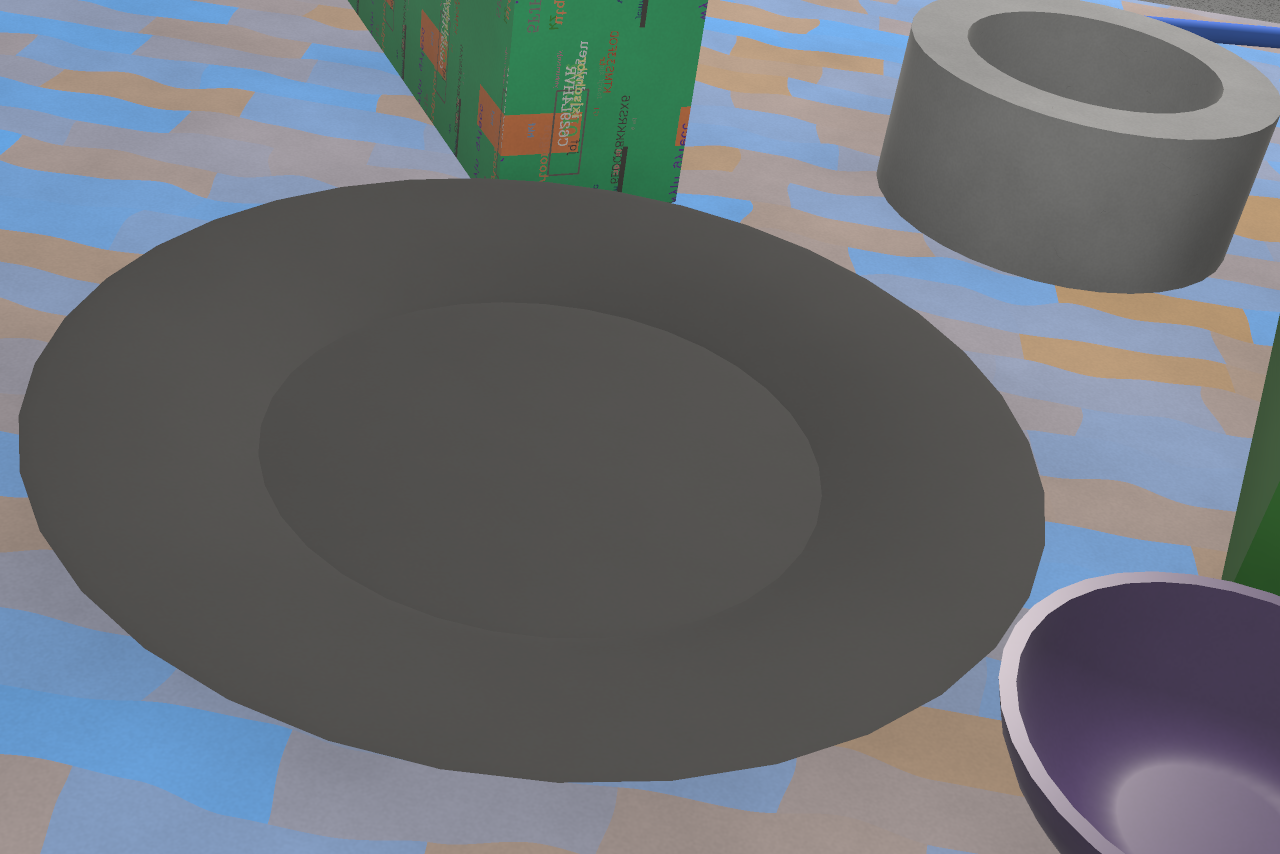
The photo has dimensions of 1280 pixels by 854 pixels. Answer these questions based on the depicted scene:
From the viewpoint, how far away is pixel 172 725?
268 mm

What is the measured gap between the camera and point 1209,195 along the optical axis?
0.437 metres

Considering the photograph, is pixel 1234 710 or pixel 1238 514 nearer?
pixel 1234 710

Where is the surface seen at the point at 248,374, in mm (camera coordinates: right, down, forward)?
(-86, -12, 345)

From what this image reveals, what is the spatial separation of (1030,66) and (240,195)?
25.3cm

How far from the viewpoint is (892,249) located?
451mm

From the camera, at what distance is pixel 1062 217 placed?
435 mm

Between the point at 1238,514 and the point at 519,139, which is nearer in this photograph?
the point at 1238,514

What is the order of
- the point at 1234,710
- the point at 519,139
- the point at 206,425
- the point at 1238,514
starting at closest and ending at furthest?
the point at 1234,710, the point at 206,425, the point at 1238,514, the point at 519,139

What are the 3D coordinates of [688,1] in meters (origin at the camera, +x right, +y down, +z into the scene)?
(0.013, -0.114, 0.420)

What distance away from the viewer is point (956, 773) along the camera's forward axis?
0.283 metres

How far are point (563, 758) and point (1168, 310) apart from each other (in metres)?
0.264

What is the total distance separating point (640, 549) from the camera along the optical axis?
31.7 cm

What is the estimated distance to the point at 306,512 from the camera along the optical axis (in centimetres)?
31.3

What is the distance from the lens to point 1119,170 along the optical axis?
0.425m

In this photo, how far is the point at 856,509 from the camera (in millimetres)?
333

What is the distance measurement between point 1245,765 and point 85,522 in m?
0.218

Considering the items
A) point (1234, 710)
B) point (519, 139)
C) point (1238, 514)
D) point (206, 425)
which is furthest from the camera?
point (519, 139)

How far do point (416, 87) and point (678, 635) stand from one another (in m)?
0.254

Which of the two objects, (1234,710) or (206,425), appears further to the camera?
(206,425)

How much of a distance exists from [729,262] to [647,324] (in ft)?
0.102

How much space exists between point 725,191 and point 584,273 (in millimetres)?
85

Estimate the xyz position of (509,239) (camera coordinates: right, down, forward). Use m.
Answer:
(-0.034, -0.048, 0.403)
